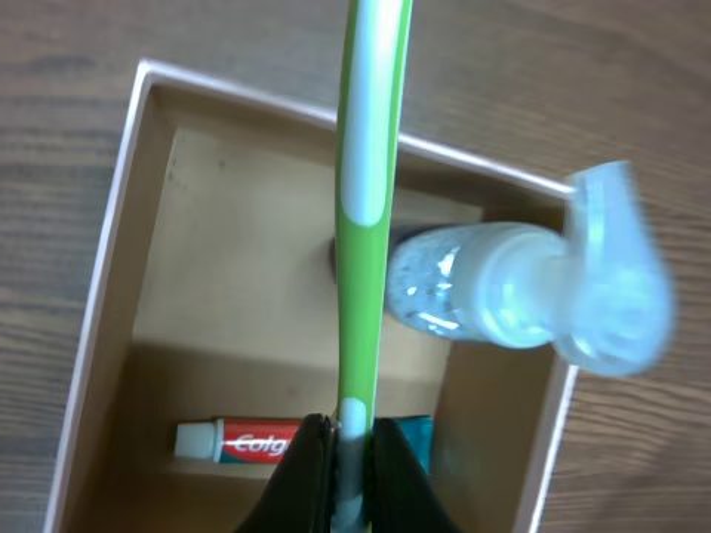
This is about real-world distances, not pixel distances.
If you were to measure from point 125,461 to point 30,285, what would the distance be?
4.05 inches

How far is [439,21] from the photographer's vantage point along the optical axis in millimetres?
276

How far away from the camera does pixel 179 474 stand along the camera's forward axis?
26.0 cm

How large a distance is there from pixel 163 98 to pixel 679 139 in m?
0.334

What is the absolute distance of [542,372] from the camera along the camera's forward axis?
0.706ft

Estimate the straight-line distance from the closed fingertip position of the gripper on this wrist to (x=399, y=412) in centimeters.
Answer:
20.7

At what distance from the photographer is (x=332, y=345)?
0.907 ft

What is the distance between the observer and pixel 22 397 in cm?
23.7

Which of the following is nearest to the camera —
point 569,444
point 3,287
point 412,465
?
point 412,465

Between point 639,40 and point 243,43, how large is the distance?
0.838 ft

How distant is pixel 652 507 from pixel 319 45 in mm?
399

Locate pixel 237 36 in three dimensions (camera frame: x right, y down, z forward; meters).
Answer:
(-0.061, -0.119, 0.248)

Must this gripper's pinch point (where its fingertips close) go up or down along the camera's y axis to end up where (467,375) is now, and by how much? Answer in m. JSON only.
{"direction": "down", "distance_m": 0.028}

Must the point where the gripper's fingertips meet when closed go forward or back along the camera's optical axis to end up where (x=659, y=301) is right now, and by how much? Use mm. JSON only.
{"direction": "forward", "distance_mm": 28}

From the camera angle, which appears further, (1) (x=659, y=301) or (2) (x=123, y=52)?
(2) (x=123, y=52)

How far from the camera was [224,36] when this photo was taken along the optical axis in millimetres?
246

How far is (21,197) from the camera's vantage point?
0.750 feet

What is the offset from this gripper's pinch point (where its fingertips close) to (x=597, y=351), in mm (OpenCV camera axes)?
(64, -12, 30)

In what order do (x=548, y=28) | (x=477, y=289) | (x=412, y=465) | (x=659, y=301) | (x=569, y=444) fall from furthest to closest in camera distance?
(x=569, y=444) > (x=548, y=28) > (x=477, y=289) > (x=659, y=301) > (x=412, y=465)

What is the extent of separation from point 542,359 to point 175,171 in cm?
20.0

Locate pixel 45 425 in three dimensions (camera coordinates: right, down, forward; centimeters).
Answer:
(-15.7, 8.0, 24.1)

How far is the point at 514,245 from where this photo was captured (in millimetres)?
157

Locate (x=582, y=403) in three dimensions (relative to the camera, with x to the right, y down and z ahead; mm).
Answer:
(157, 95, 330)

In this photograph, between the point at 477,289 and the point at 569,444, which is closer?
the point at 477,289

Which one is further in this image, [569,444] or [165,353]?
[569,444]

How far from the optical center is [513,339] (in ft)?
0.533

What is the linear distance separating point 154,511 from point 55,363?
0.292 ft
